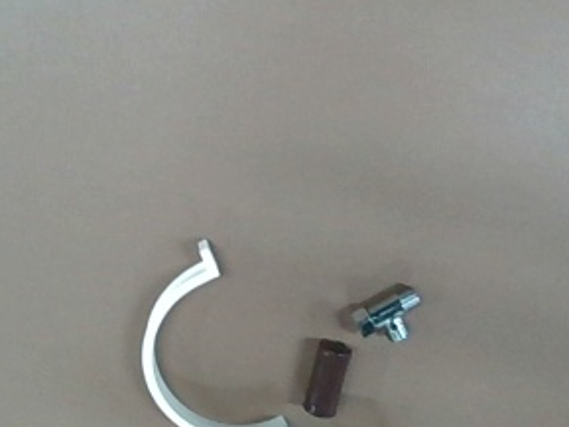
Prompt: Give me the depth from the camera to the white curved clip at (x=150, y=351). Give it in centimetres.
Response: 63.6 centimetres, roughly.

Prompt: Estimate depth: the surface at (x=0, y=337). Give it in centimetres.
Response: Around 63.9 centimetres.

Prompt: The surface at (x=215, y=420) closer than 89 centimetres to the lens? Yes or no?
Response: yes

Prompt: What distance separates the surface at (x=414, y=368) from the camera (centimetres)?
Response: The depth is 68.2 centimetres.

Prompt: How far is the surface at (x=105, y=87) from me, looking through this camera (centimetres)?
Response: Close to 60.2 centimetres.

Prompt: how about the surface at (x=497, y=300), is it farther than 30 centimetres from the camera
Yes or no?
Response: yes

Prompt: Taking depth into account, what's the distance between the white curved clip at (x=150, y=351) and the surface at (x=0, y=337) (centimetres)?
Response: Best guess: 12.2 centimetres.

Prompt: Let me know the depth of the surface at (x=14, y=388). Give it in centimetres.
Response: I'd estimate 65.0 centimetres.

